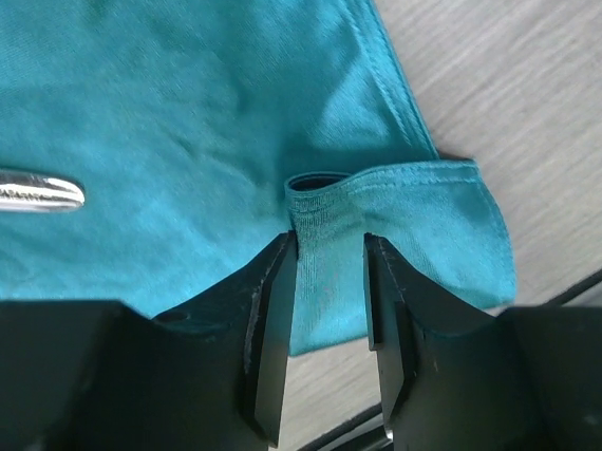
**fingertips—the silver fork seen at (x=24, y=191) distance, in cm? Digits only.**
10.6

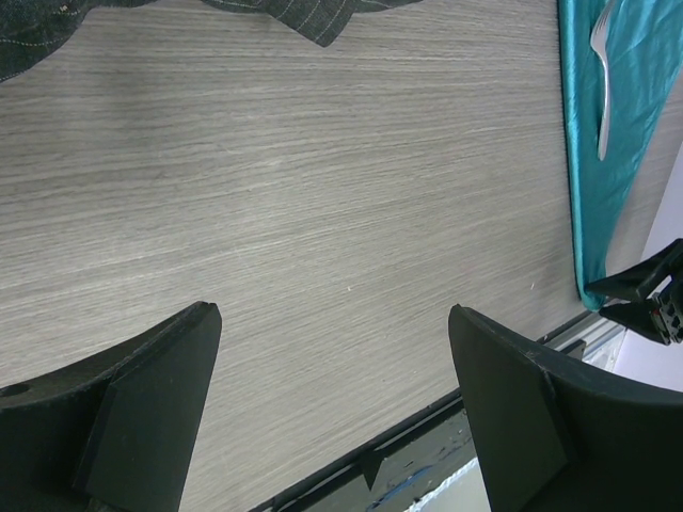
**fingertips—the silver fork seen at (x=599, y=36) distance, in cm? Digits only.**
40.2

